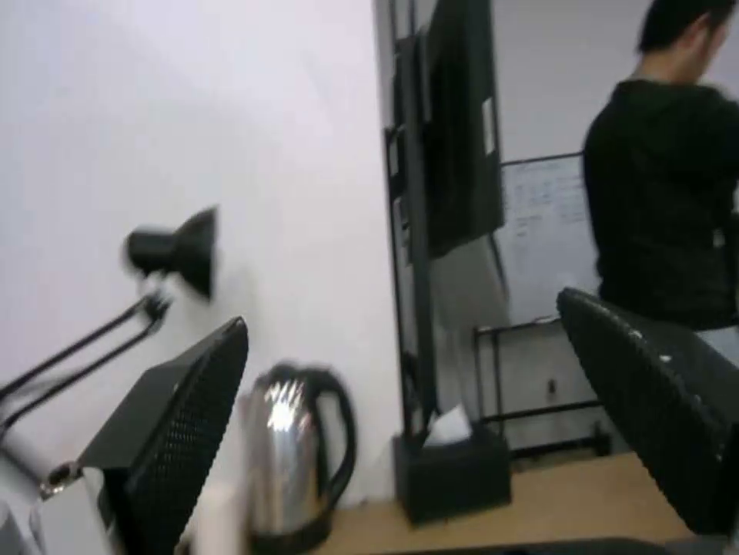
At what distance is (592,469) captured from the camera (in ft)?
2.571

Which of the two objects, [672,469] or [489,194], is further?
[489,194]

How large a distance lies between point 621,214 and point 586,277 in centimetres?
188.8

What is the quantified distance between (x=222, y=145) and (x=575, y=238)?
274.7 cm

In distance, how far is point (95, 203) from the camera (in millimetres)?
717

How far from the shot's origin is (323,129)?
0.768m

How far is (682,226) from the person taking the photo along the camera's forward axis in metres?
1.025

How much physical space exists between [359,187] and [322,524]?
485 mm

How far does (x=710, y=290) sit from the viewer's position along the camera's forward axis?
1.004m

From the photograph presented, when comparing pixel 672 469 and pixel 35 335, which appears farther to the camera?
pixel 35 335

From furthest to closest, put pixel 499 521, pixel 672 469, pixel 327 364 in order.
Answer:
pixel 327 364 > pixel 499 521 > pixel 672 469

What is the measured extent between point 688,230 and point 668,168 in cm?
14.2

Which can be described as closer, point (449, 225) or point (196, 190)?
point (196, 190)

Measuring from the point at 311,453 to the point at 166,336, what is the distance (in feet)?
1.137

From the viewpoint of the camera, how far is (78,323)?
715 millimetres

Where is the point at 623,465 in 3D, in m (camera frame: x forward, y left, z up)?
(0.786, -0.539, -0.290)

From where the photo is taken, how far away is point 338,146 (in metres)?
0.771

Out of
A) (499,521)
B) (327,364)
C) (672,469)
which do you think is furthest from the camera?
(327,364)

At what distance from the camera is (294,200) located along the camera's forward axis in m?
0.763

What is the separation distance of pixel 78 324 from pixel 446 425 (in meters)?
0.733

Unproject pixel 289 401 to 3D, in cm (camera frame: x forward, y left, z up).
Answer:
(64.4, 13.5, -15.4)

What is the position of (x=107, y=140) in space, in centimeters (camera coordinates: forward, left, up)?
(71.8, 50.5, 20.4)

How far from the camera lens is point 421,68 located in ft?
2.969
